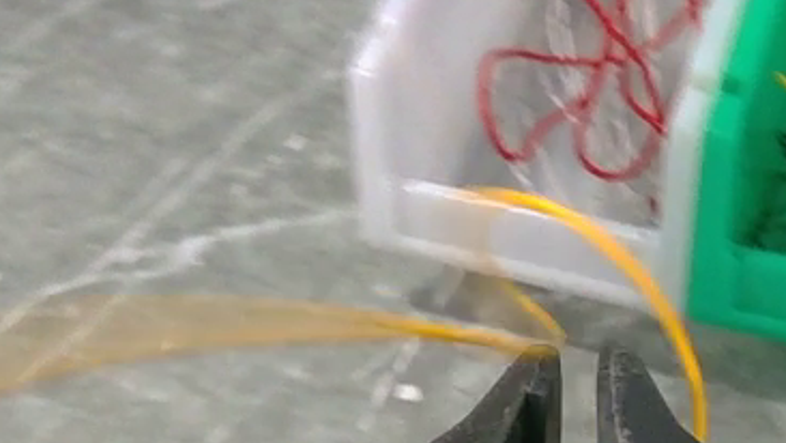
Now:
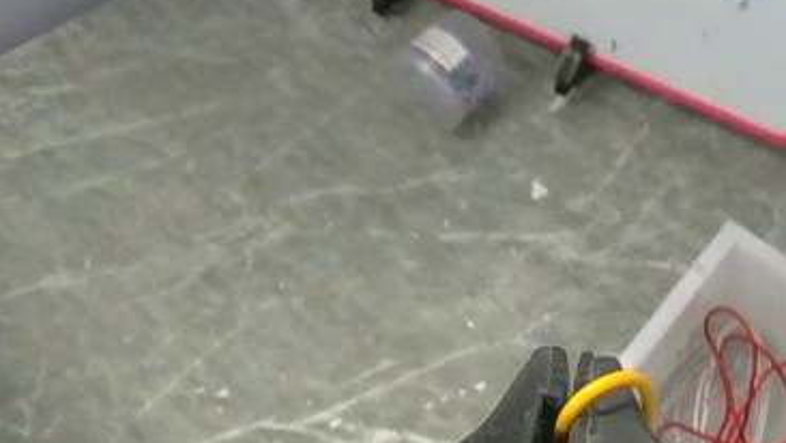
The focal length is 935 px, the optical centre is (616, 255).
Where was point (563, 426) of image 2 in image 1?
on the gripper
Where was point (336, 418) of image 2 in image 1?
[129, 249]
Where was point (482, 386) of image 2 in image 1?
[297, 142]
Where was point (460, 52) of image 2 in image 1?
out of view
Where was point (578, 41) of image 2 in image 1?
out of view
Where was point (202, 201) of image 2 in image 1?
out of view
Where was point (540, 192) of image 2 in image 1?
out of view
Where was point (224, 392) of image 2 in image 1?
out of view
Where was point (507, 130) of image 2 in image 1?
out of view
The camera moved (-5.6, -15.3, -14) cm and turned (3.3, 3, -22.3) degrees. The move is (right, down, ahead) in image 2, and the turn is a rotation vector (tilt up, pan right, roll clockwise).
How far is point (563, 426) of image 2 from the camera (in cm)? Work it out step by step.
In image 1: it moves with the camera, so can't triangulate
Depth by eye ≈ 11.3 cm
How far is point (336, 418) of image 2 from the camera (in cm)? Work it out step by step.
In image 1: (129, 249)
Lens distortion: small
Without the rotation = (129, 249) rotated by (-3.3, -3, 22.3) degrees = (98, 104)
Shift in y = 104 - 418 = -314 px
Pixels from centre = 104 - 255 = -151 px
Depth = (focal length * move down - pixels from centre * move ahead) / shift = (935 * (-15.3) - (-151) * (-14)) / (-314) = (-14305.5 - 2114) / (-314) = -16419.5 / (-314) = 52.3 cm
